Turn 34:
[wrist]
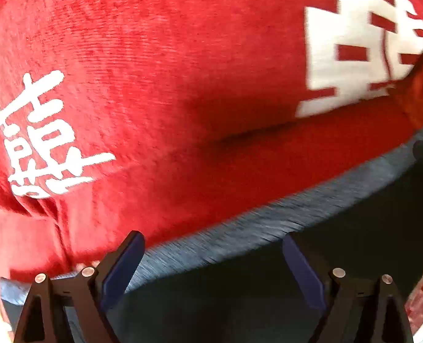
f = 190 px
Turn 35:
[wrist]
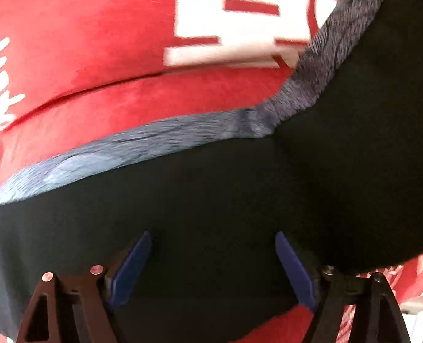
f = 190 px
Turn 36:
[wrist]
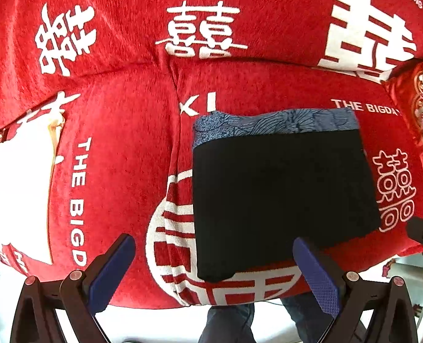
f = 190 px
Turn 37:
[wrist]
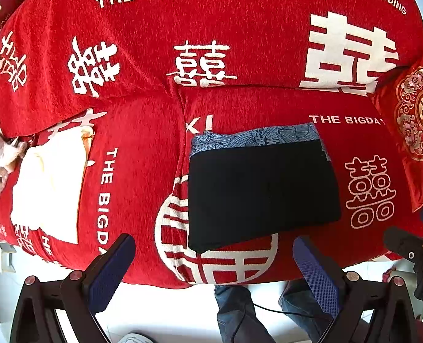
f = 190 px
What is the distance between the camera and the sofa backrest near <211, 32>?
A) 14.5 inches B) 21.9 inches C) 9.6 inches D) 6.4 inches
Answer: A
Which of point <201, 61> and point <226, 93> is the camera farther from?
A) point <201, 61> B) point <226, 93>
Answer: B
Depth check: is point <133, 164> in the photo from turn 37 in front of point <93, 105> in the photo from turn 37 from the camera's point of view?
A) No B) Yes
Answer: B
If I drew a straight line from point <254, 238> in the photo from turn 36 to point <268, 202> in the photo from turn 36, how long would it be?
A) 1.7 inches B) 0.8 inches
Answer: A
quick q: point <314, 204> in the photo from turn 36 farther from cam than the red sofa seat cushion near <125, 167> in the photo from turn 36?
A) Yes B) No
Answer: B
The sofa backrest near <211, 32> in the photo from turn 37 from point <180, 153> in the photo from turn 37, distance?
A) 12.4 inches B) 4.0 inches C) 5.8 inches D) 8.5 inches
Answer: A
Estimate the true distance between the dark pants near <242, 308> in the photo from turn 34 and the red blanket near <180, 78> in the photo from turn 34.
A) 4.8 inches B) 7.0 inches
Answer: B
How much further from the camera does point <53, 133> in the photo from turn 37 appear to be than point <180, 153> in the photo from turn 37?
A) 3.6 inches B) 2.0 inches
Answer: A
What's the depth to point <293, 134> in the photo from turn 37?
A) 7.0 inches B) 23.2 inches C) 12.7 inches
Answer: C
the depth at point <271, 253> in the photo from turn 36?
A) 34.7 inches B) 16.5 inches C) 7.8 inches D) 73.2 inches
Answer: C
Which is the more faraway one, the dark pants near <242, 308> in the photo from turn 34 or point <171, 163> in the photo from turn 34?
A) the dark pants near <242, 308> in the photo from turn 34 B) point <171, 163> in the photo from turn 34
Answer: B
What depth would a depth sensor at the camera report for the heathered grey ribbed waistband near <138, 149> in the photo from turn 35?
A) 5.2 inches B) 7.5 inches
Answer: A
